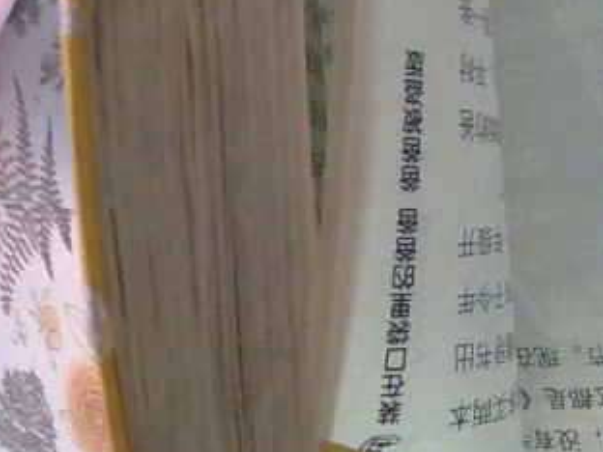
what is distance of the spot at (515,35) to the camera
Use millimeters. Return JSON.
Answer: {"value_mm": 149}
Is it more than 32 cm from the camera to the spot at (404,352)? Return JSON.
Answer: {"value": false}
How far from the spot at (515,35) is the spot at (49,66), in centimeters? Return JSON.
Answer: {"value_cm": 17.3}
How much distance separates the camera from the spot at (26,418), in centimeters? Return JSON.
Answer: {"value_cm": 31.1}
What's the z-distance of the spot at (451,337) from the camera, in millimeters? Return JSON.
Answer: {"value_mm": 142}
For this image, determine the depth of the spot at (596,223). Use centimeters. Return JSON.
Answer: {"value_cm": 14.5}
